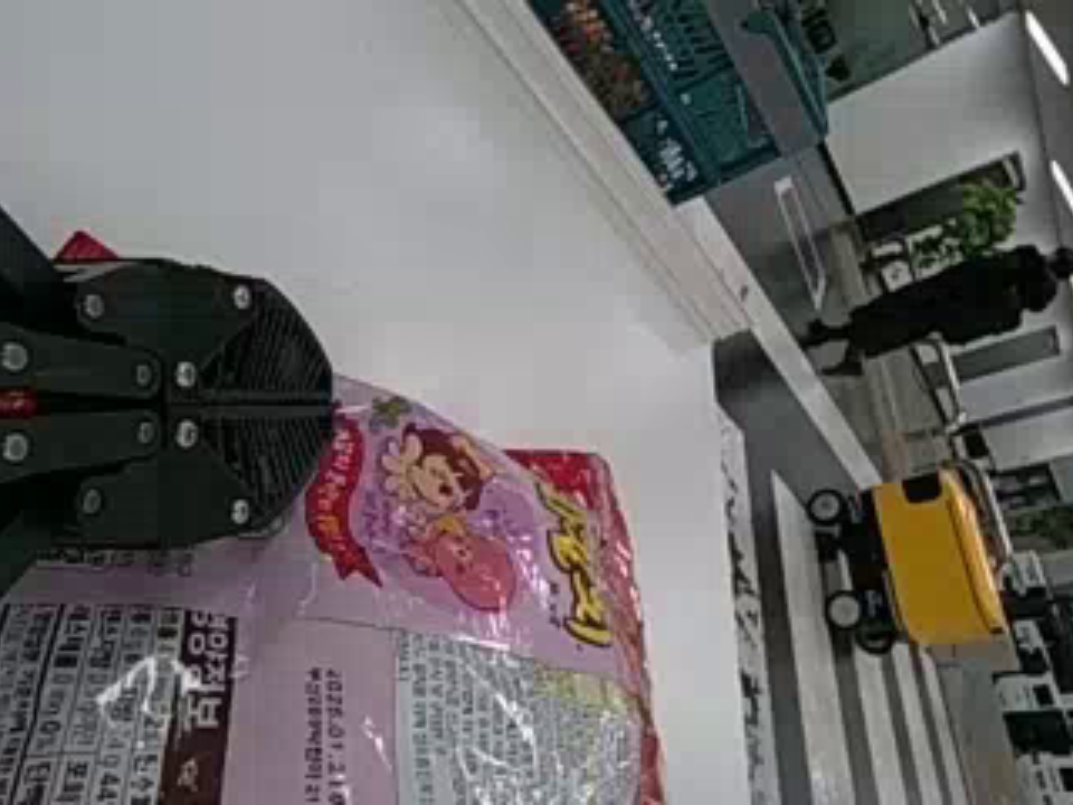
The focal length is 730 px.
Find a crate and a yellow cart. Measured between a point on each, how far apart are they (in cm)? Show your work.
Crate: pixel (642, 45), depth: about 50.9 cm
Yellow cart: pixel (920, 538), depth: about 337.4 cm
Gap across the image: about 185.7 cm
Depth gap = 337.4 - 50.9 = 286.5 cm
Straight-line distance = sqrt(gap across the image^2 + depth gap^2) = sqrt(185.7^2 + 286.5^2) = 341.4 cm
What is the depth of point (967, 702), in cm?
588.8
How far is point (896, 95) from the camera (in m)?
9.066
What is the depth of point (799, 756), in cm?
261.5
